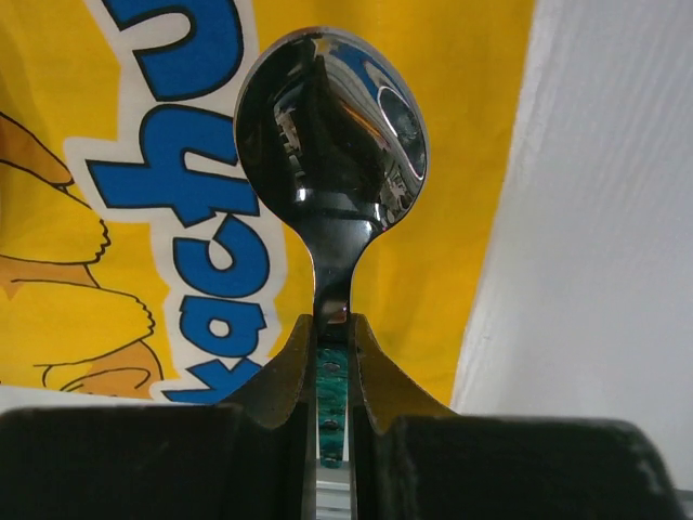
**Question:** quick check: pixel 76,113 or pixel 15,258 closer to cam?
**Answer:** pixel 76,113

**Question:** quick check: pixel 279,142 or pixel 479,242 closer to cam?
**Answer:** pixel 279,142

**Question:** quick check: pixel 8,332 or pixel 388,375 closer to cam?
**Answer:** pixel 388,375

